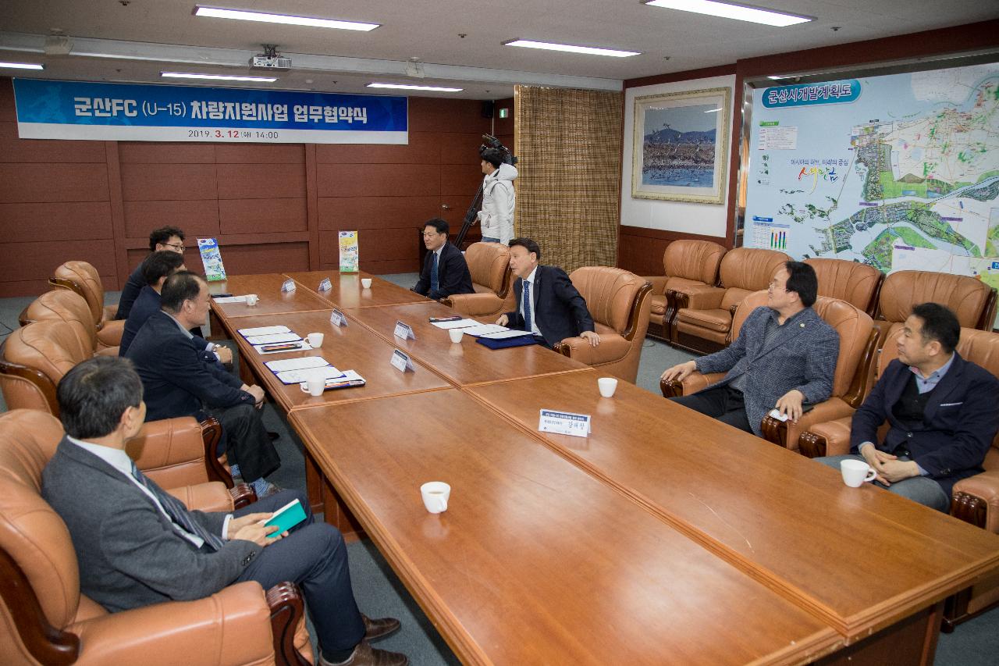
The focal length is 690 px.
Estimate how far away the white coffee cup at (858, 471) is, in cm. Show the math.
Endpoints: (840, 473), (876, 473)
True span ≈ 10.8 cm
Span in pixels = 876 - 840 = 36 px
Depth = focal length · true span / span in pixels = 690 · 10.8 / 36 = 207.0 cm
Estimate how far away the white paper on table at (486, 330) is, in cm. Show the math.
Endpoints: (463, 329), (509, 330)
True span ≈ 27.1 cm
Span in pixels = √((509 - 463)² + (330 - 329)²) = 46 px
Depth = focal length · true span / span in pixels = 690 · 27.1 / 46 = 406.5 cm
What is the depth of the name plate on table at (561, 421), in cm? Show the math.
Endpoints: (538, 419), (590, 427)
True span ≈ 18.6 cm
Span in pixels = √((590 - 538)² + (427 - 419)²) = 53 px
Depth = focal length · true span / span in pixels = 690 · 18.6 / 53 = 242.2 cm
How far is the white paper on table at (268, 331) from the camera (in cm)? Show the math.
Endpoints: (240, 335), (290, 329)
True span ≈ 29.6 cm
Span in pixels = √((290 - 240)² + (335 - 329)²) = 50 px
Depth = focal length · true span / span in pixels = 690 · 29.6 / 50 = 408.5 cm
